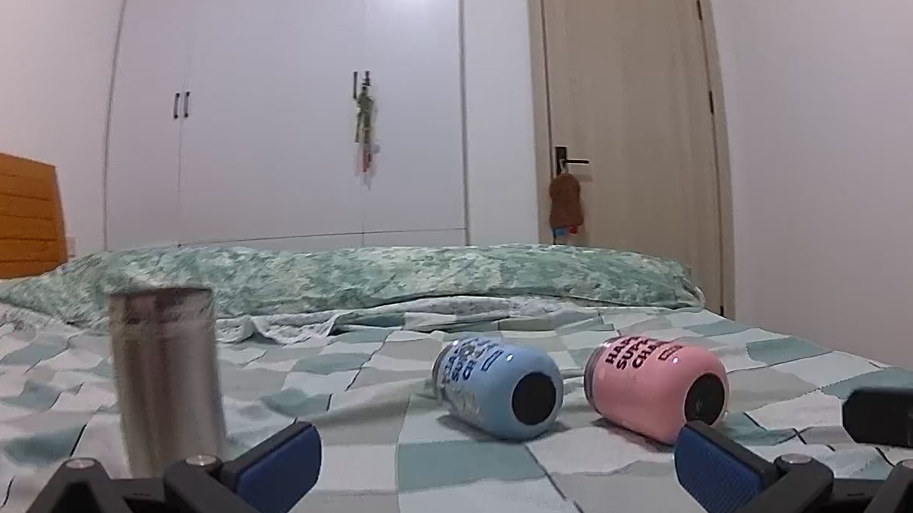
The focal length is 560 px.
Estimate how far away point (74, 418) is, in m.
0.456
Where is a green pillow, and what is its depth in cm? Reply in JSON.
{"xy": [368, 277], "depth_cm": 110.7}
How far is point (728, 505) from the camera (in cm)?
10.9
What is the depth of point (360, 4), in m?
2.149
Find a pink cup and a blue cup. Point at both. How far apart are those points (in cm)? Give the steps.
Pink cup: pixel (655, 389), depth ≈ 39.6 cm
Blue cup: pixel (499, 389), depth ≈ 43.3 cm
Gap in the image plane ≈ 11.6 cm
Depth gap = 43.3 - 39.6 = 3.7 cm
Straight-line distance = √(gap in the image plane² + depth gap²) = √(11.6² + 3.7²) = 12.2 cm
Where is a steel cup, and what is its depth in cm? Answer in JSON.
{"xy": [167, 377], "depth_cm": 23.1}
